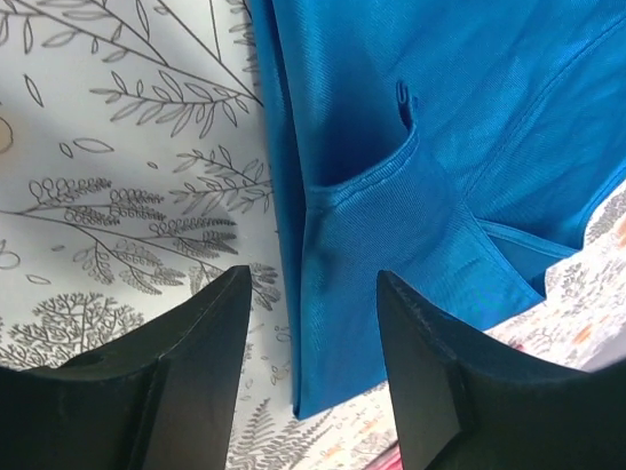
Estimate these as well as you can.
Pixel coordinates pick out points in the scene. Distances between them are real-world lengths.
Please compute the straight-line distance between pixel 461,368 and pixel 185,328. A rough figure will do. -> 5 cm
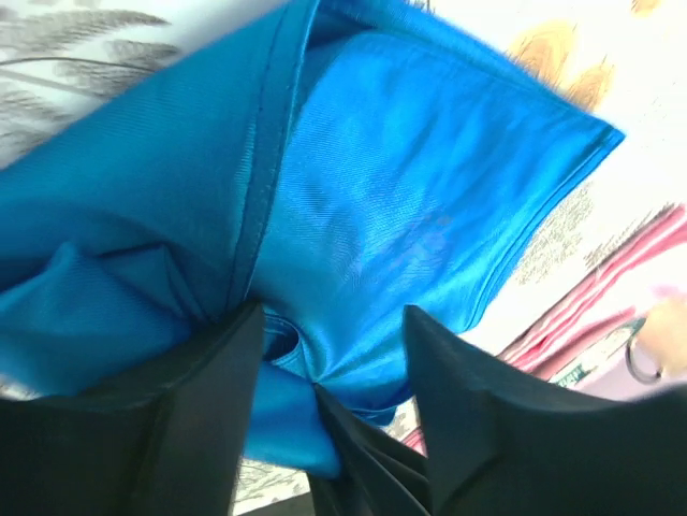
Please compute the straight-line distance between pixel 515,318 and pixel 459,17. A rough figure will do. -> 26 cm
